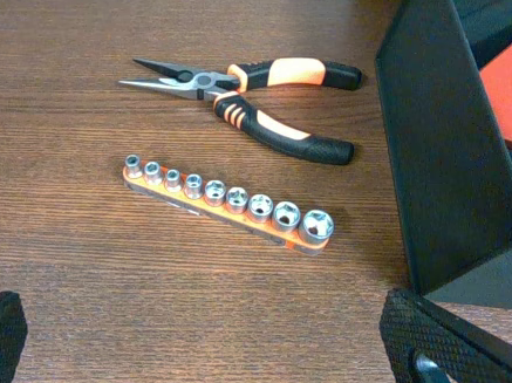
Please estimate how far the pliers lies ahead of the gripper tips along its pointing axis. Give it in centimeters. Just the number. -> 19.3
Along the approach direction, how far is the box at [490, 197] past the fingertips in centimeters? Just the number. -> 5.2
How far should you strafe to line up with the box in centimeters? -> right 10.7
